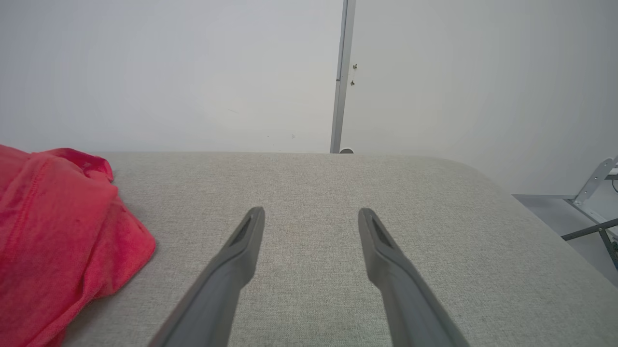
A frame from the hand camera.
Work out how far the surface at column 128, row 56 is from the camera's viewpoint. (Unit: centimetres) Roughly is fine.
48
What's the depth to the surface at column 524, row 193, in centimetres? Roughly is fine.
82
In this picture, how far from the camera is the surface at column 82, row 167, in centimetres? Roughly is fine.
27
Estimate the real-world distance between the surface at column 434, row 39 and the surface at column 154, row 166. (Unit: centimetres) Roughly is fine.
65
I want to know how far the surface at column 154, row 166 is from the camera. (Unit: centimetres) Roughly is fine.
34
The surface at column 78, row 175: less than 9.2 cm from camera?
Nope.
